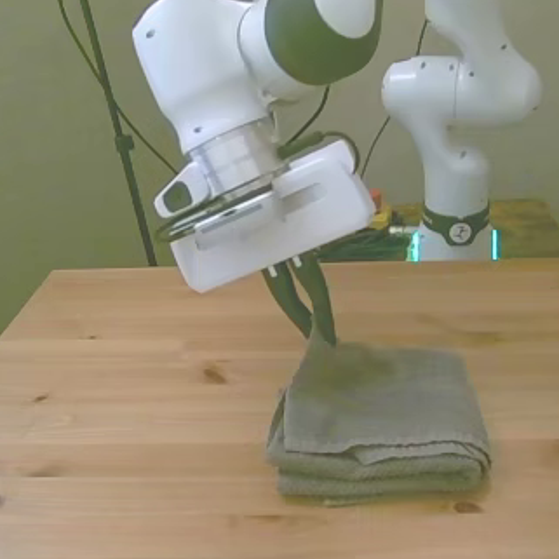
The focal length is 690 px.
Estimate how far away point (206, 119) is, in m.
0.593
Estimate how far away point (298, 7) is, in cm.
54.8
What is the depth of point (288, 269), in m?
0.673
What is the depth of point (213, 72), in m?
0.584
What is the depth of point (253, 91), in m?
0.622
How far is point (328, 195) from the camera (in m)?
0.618
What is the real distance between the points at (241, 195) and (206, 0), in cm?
16.7
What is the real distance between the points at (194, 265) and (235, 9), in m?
0.239
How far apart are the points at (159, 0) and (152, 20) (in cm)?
1.7
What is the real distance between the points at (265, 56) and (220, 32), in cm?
4.3
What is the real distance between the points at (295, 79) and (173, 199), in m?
0.156
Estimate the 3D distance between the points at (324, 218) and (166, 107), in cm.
16.8
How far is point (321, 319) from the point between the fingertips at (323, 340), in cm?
2.9
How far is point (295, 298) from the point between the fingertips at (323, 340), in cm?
5.4
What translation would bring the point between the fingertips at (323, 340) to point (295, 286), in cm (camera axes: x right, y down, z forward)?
-2.7, -5.4, -1.4
